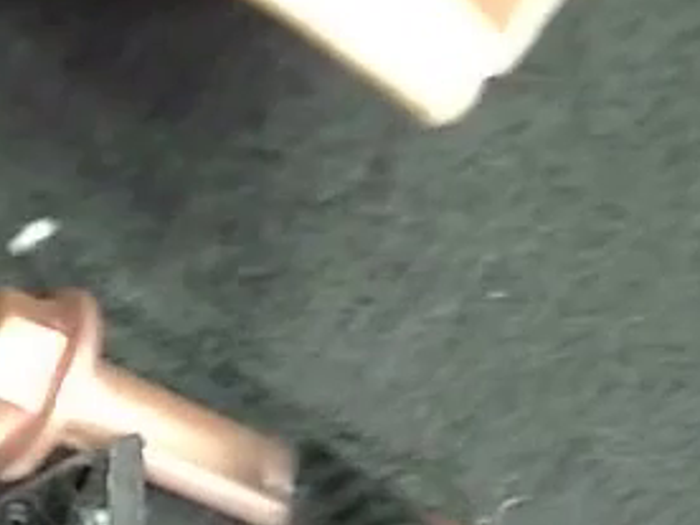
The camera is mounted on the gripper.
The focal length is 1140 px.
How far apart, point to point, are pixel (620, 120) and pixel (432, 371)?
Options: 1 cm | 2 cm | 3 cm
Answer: 3 cm
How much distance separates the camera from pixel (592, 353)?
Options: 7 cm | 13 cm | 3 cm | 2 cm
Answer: 13 cm
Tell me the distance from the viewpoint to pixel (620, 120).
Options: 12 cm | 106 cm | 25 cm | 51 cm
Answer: 12 cm
